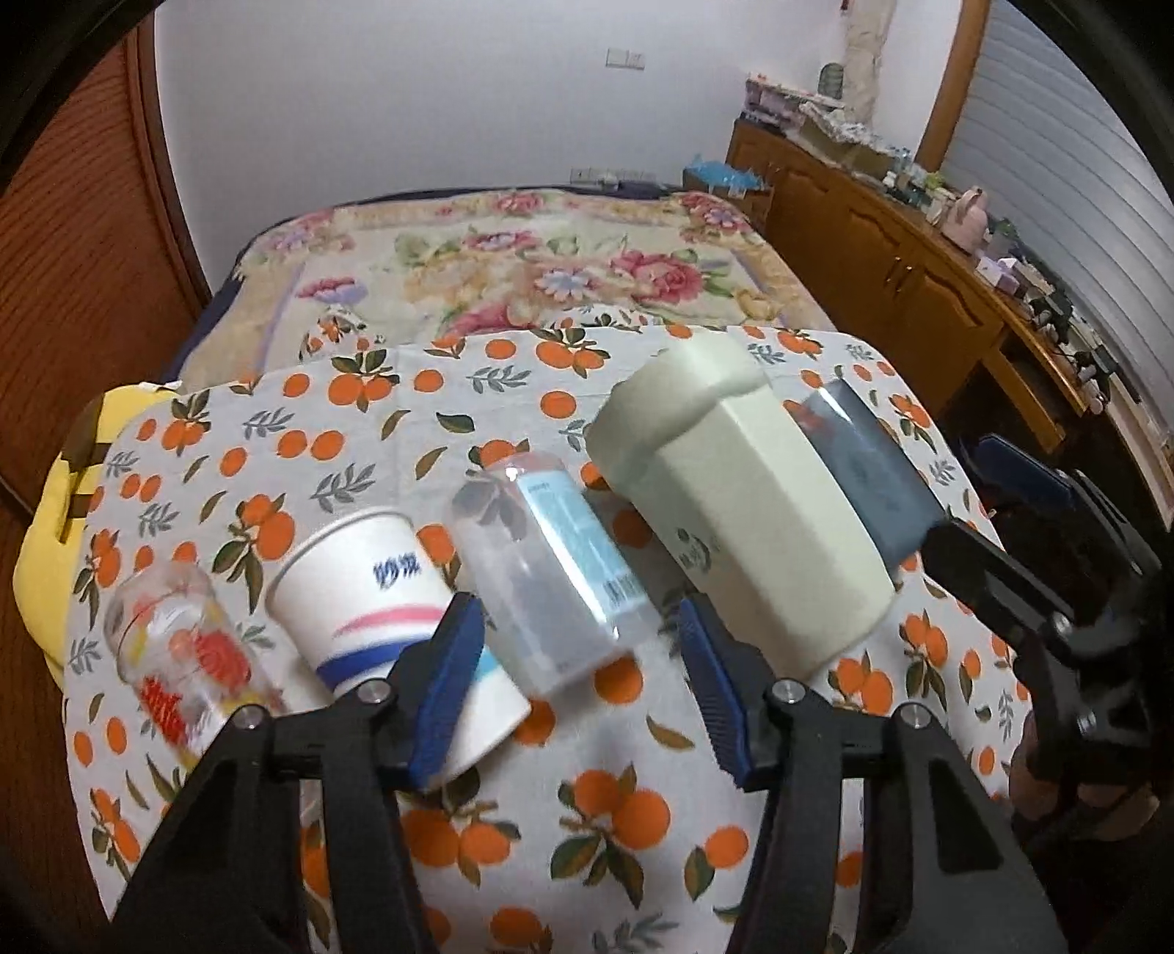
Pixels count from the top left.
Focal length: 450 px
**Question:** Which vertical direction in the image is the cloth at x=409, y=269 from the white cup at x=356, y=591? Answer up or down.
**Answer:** Up

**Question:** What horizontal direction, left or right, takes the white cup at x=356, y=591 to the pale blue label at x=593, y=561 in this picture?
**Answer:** Right

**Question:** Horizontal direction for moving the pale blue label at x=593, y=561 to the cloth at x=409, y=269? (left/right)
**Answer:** Left

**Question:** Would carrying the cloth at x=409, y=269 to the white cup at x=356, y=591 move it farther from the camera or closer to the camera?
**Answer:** Closer

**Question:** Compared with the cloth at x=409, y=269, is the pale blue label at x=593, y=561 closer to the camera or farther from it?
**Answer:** Closer

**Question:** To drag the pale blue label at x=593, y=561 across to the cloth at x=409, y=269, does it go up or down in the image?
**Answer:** Up

